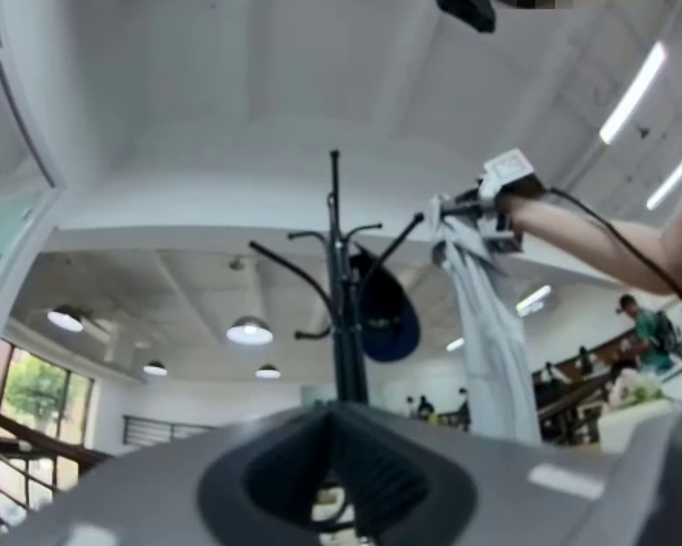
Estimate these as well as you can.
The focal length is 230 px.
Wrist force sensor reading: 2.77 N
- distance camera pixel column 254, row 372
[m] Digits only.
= 5.26
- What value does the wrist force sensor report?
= It reports 2.77 N.
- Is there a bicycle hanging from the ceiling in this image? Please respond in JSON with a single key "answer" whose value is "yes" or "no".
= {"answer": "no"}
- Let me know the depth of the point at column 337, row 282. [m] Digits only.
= 0.46
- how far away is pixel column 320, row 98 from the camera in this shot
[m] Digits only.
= 1.96
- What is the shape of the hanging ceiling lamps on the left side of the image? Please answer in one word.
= Dome
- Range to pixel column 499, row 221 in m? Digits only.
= 0.32
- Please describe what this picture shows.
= The picture shows a wide-angle indoor view of a dark coat stand with a dark blue cap hanging on it, while a person's arm with a device at the hand reaches in from the right beside a hanging light-coloured cloth, with people in the background.
